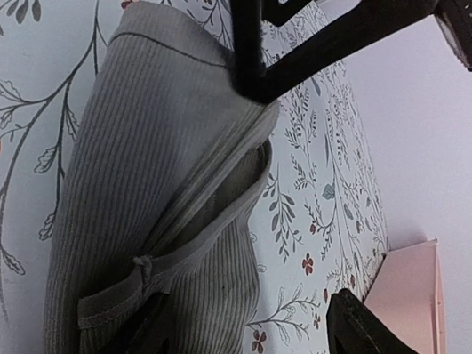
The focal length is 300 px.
The sideways correction needed to align the end effector with the ribbed grey cloth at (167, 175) is 29 mm left.
The forward offset of the ribbed grey cloth from the gripper's fingertips along the gripper's axis is 28 mm.
Viewed through the wrist-mounted camera, the ribbed grey cloth is displaced vertically from the gripper's boresight by 35 mm up.
